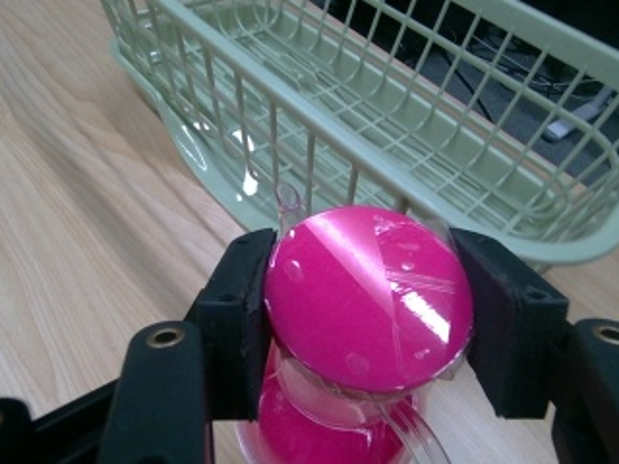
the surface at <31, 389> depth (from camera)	24.2cm
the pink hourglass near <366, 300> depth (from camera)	8.2cm
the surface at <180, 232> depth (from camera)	32.2cm
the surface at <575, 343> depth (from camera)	6.5cm
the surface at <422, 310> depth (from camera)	8.1cm
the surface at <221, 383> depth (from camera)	7.3cm
